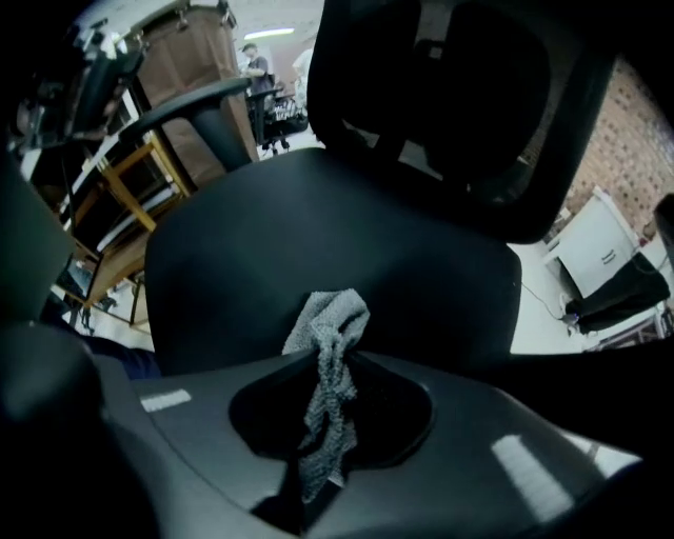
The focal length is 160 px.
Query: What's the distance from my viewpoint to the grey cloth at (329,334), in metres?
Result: 0.102m.
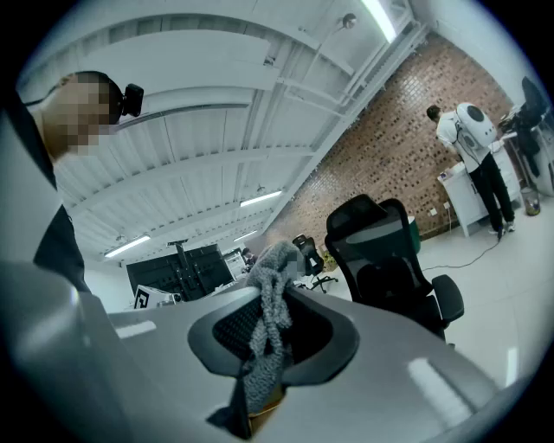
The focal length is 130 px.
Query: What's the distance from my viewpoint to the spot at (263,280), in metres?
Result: 0.099m.
